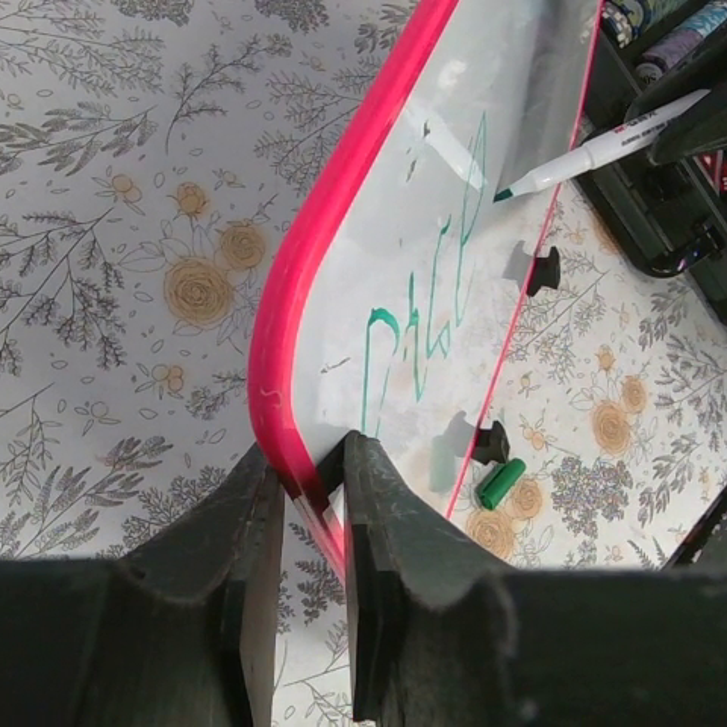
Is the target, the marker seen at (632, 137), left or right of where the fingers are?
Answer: From what I can see, right.
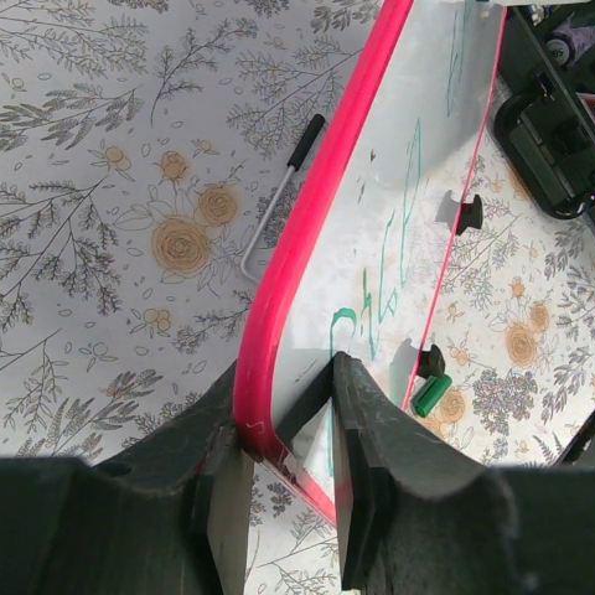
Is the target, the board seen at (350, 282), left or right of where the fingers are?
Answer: From what I can see, right.
